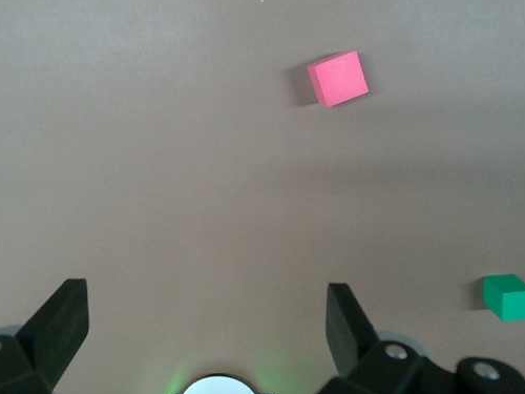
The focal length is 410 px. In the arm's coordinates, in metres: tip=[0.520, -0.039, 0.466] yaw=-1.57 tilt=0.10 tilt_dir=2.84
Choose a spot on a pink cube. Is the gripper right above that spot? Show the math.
Pink cube: at (338, 79)
Going straight down, the gripper lands at: (235, 137)
Error right in the picture ≈ 0.143 m
Error up in the picture ≈ 0.085 m
Picture right, in the arm's axes = (cos(yaw), sin(yaw)) = (cos(-1.57), sin(-1.57)) = (0.001, -1.000)
Picture up, in the arm's axes = (-sin(yaw), cos(yaw)) = (1.000, 0.001)
Move = error right × picture right + error up × picture up = 0.143 × (0.001, -1.000) + 0.085 × (1.000, 0.001) = (0.085, -0.143) m
Target = tip + move = (0.520, -0.039) + (0.085, -0.143) = (0.605, -0.182) m
Length of the move = √(0.085² + (-0.143)²) = 0.166 m
Lined up (within 0.02 m)? 0.166 ≥ 0.02, so no
